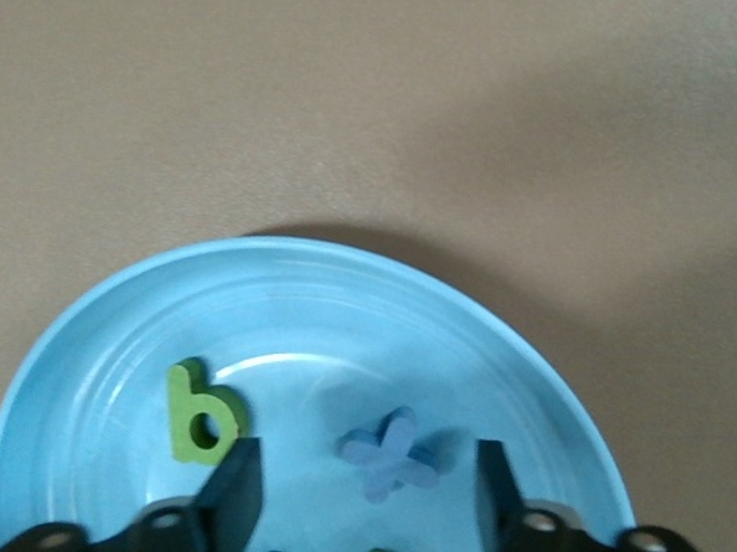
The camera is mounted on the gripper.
Give an estimate of the distance between the point at 705,391 and the blue plate seen at 106,339. Report lengths in inches. Answer in a sentence.
=> The point at 705,391 and the blue plate seen at 106,339 sit about 7.1 inches from each other.
Say how much deeper the point at 62,300 sits than the point at 411,24. Report lengths in inches. Answer in a sentence.
=> The distance from the camera to the point at 62,300 exceeds that to the point at 411,24 by 1.6 inches.
distance camera the blue plate seen at 106,339
Report lengths in inches. Answer in a sentence.
=> The distance from the camera to the blue plate seen at 106,339 comes out to 7.2 inches.
Check whether the distance from the camera to the point at 226,97 is below 3 inches.
=> No
What is the distance between the point at 66,323 and the point at 226,97, measured point to point, in inches? Answer in a sentence.
=> The point at 66,323 and the point at 226,97 are 3.2 inches apart.
